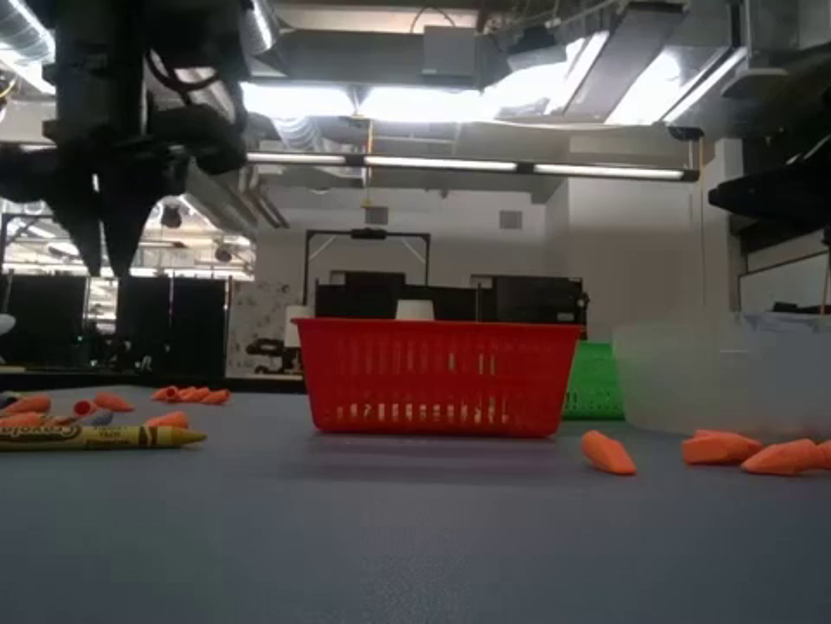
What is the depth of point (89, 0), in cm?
39.0
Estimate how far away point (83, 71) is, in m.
0.379
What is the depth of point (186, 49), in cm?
40.8
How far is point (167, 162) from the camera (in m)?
0.399
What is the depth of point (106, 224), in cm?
37.4
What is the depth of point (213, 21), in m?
0.400
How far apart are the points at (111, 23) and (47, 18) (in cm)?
6.7
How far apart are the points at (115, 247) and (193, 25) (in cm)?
16.6
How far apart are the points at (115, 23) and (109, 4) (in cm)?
1.4
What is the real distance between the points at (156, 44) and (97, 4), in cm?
4.2
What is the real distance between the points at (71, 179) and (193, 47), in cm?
12.6
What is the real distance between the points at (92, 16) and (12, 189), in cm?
14.3
